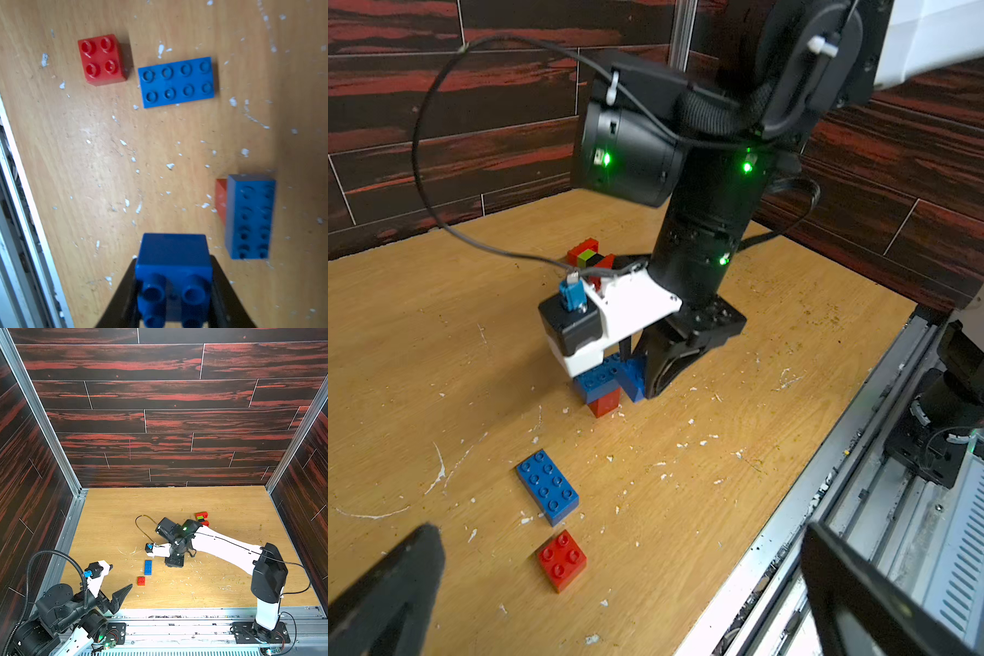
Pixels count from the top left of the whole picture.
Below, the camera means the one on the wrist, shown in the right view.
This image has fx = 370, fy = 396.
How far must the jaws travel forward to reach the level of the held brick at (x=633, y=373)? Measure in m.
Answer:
Approximately 0.221m
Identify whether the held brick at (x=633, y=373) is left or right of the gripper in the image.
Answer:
Right
